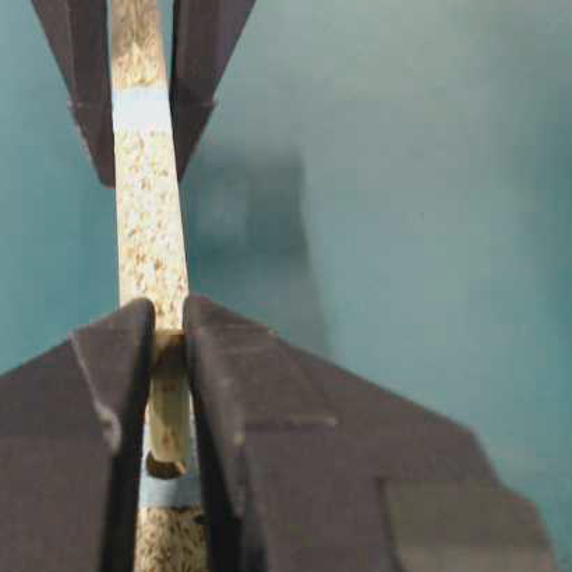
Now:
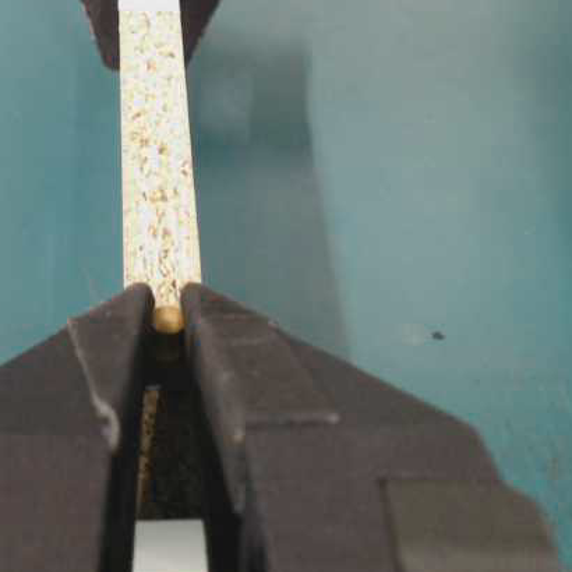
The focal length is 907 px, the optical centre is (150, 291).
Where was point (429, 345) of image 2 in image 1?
out of view
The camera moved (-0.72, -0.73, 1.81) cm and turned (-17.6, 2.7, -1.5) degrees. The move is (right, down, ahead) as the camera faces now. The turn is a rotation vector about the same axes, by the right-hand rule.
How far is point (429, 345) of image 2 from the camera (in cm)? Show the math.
Same point in image 1: out of view, so can't triangulate
Estimated depth ≈ 18.1 cm
